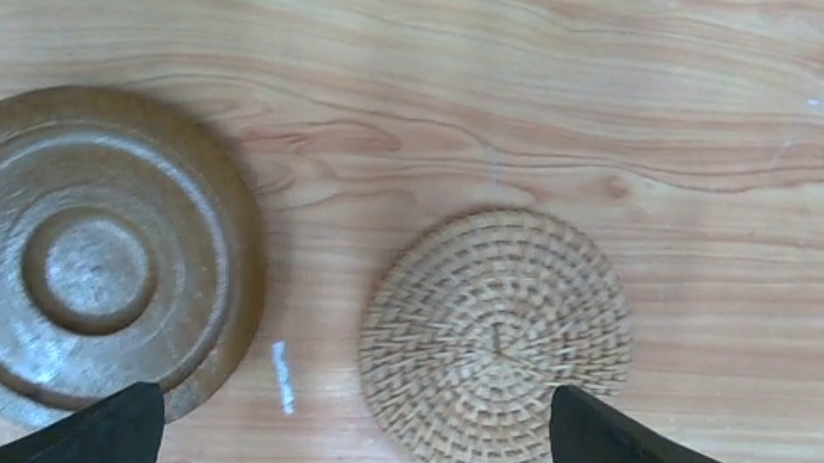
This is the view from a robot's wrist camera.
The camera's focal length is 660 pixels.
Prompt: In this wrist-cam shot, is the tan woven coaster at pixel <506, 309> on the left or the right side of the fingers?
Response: right

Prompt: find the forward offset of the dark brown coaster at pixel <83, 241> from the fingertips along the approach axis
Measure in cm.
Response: 7.0

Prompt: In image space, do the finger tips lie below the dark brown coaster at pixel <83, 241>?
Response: yes

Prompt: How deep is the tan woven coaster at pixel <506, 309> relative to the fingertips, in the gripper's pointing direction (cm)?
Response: 7.1

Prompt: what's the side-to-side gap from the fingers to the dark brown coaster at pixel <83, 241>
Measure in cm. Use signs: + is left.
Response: +8.7

